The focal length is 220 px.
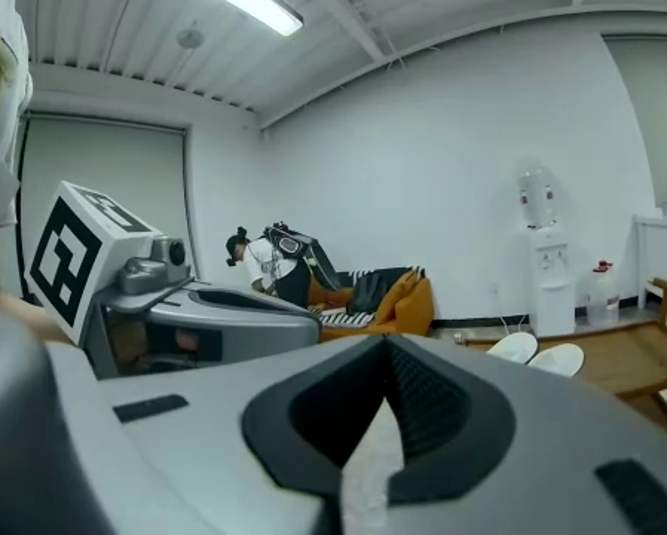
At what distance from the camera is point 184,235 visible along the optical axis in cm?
238.1

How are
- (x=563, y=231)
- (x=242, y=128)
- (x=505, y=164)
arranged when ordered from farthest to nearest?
(x=242, y=128)
(x=505, y=164)
(x=563, y=231)

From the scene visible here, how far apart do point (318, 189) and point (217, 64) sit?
172.8cm

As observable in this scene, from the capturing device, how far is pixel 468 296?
178.0cm

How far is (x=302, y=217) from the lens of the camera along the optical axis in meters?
2.74

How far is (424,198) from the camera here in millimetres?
1807

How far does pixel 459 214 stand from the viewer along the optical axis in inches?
65.07

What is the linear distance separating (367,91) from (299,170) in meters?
1.24

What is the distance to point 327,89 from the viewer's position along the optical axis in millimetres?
2030

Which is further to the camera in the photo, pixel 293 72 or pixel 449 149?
pixel 293 72

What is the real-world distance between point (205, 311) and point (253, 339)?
0.113 ft

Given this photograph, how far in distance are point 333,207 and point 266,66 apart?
5.572 ft

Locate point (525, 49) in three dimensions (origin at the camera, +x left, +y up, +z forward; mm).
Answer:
(-1544, 1823, 863)

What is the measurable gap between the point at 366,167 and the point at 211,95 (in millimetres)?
2085

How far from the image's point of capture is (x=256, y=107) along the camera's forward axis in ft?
8.28

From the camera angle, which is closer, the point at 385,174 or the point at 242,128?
the point at 385,174

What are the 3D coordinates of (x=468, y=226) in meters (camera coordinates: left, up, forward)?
(-1.135, 0.321, 1.630)

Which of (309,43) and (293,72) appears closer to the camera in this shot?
(309,43)

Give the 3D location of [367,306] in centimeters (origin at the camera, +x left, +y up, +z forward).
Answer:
(-28.2, -33.9, 189.7)

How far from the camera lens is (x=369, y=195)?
7.005 ft

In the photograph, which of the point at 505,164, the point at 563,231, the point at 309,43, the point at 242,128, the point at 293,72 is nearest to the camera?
the point at 563,231

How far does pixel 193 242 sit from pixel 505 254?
3.10 m

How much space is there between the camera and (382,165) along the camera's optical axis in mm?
1971
